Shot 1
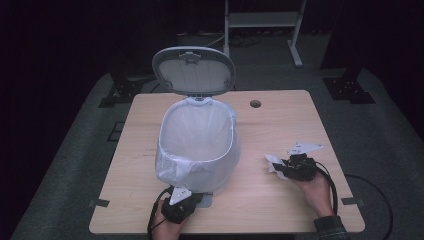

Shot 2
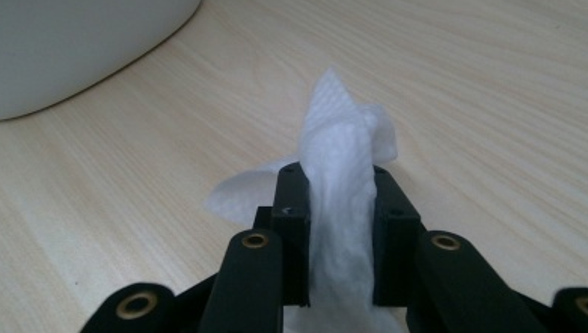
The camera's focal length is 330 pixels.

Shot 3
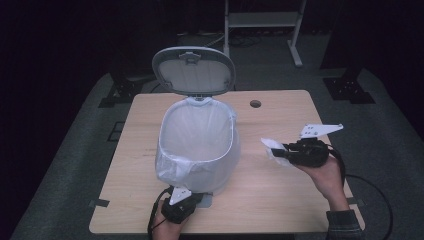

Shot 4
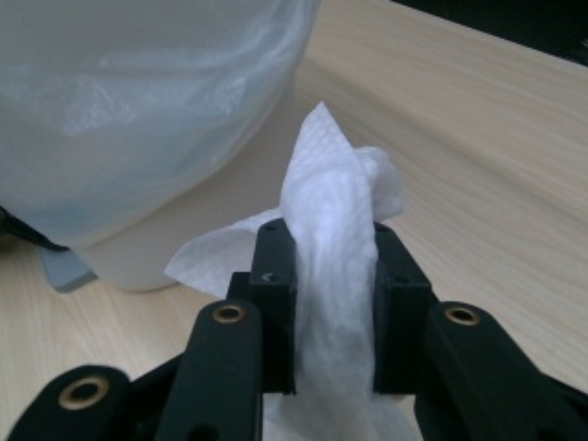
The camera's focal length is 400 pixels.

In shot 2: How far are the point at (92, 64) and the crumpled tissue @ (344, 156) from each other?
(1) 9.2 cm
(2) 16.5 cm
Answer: 2
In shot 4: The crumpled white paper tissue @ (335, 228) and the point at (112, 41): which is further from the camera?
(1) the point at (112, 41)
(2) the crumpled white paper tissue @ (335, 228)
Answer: 1
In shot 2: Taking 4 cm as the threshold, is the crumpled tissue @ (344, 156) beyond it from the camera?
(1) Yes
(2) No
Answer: 1
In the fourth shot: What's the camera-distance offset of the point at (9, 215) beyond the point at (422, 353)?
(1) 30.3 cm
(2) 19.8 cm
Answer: 2
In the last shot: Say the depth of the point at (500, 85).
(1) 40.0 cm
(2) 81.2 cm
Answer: 1
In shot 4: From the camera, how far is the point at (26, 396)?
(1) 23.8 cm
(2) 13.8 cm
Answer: 1
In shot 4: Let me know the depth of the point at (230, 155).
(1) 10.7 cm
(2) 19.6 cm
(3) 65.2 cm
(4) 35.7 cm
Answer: 2
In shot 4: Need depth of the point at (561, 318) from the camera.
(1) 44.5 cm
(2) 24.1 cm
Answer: 2
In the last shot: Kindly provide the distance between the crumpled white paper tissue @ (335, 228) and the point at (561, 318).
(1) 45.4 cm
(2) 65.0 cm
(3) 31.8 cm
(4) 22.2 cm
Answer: 4
